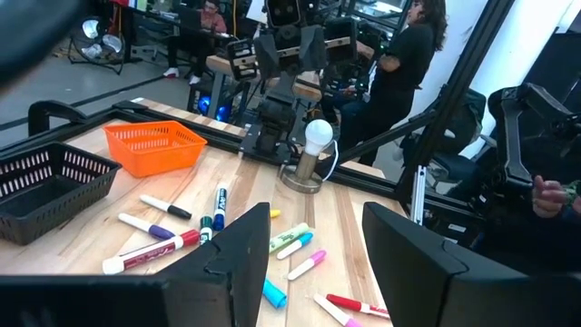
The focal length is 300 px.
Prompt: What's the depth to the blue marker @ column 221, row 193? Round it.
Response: approximately 20 inches

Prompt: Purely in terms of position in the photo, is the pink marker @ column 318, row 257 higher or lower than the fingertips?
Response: lower

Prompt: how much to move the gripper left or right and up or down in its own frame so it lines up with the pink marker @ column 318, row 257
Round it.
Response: right: 1 inch, down: 9 inches

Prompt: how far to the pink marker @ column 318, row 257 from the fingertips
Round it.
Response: approximately 14 inches

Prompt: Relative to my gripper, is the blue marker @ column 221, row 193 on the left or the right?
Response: left

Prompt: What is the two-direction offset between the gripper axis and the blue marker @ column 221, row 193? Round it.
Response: left: 5 inches, down: 7 inches

